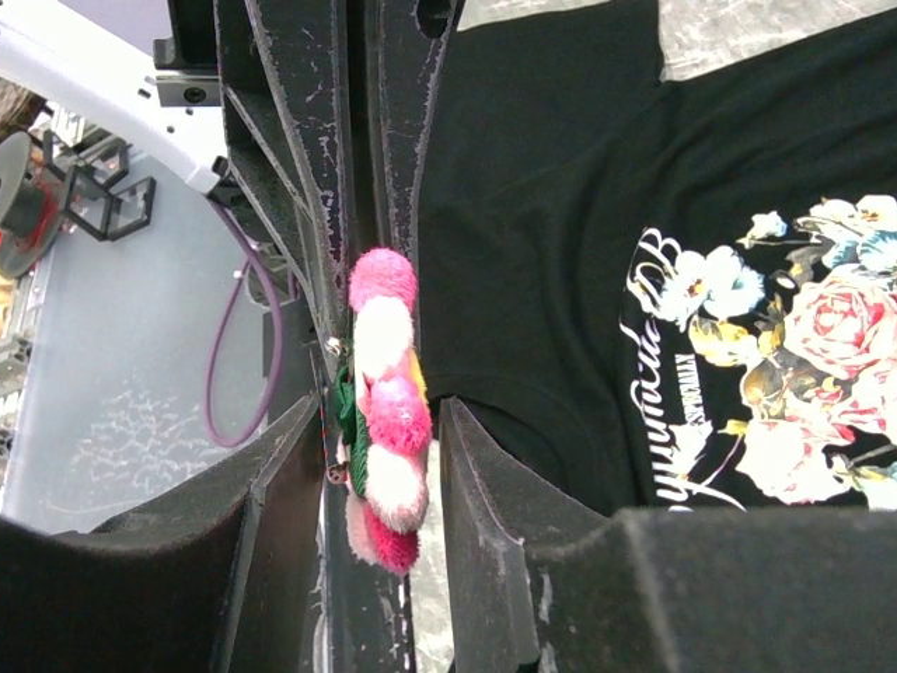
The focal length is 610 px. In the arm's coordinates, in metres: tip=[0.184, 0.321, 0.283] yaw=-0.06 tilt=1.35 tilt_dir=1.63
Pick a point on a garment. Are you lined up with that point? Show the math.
Garment: pixel (705, 295)
Spot straight below the gripper: (609, 539)
Error right in the image ≈ 0.083 m
Error up in the image ≈ 0.143 m
Image right, in the arm's axes = (cos(yaw), sin(yaw)) = (cos(-0.06), sin(-0.06)) = (0.998, -0.060)
Image up, in the arm's axes = (-sin(yaw), cos(yaw)) = (0.060, 0.998)
Move = error right · image right + error up · image up = 0.083 · (0.998, -0.060) + 0.143 · (0.060, 0.998) = (0.091, 0.138) m
New position = tip + move = (0.184, 0.321) + (0.091, 0.138) = (0.275, 0.459) m
Distance to move = √(0.091² + 0.138²) = 0.165 m
Lined up (within 0.02 m)? 0.165 ≥ 0.02, so no
